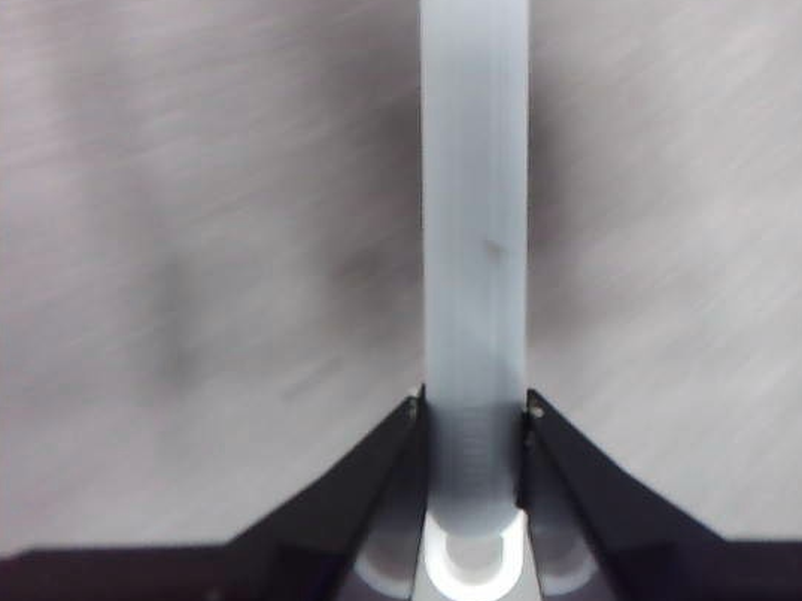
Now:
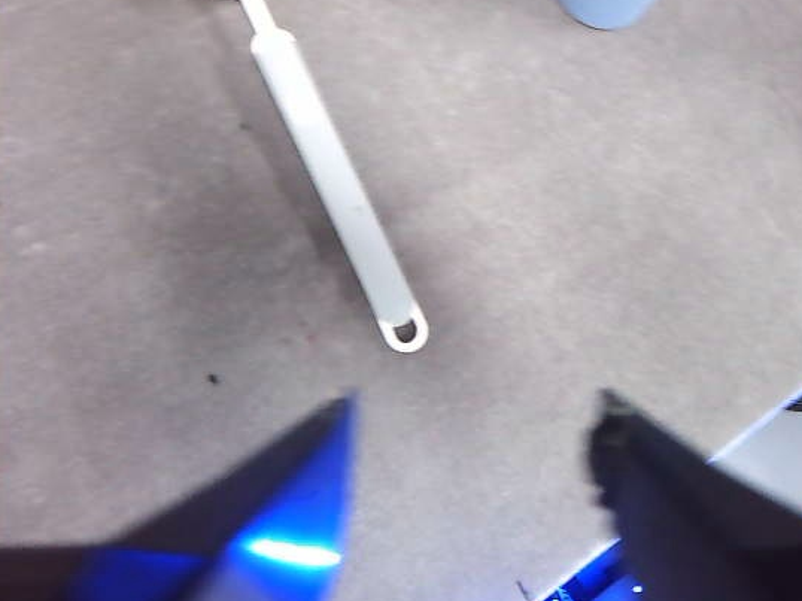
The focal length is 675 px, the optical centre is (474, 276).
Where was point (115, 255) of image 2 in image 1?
[251, 189]
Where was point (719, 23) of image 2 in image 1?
out of view
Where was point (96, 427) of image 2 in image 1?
[177, 393]
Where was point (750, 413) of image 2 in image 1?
out of view
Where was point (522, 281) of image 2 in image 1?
[740, 363]
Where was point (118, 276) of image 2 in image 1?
[248, 216]
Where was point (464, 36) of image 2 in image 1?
[758, 4]
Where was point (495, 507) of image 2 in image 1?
out of view
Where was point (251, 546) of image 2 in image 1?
on the gripper
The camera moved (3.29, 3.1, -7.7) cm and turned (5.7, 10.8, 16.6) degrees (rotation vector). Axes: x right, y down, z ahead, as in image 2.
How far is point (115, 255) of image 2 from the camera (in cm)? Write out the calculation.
Same point in image 1: (251, 189)
Lens distortion: small
Without the rotation = (251, 189) rotated by (-5.7, -10.8, -16.6) degrees = (94, 343)
Disparity in y = 343 − 255 = 88 px
Pixels from centre = 343 − 276 = 67 px
Depth = (focal length × move down − pixels from centre × move ahead) / disparity = (675 × 3.1 − 67 × (-7.7)) / 88 = (2092.5 − (-515.9)) / 88 = 2608.4 / 88 = 29.6 cm
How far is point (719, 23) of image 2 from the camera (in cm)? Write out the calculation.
Same point in image 1: out of view, so can't triangulate
Depth ≈ 39.8 cm
